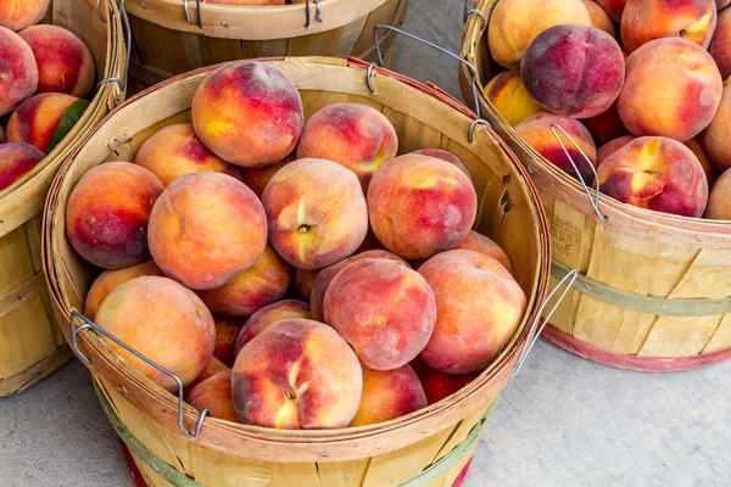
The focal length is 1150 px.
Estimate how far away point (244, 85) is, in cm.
85.3
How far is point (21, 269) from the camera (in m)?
0.883
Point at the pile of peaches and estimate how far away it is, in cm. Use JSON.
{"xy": [293, 258], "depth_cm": 83.8}
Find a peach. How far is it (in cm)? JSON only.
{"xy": [297, 378], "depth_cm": 71.4}
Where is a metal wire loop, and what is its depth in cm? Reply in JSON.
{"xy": [137, 354], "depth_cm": 70.2}
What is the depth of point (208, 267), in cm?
78.9
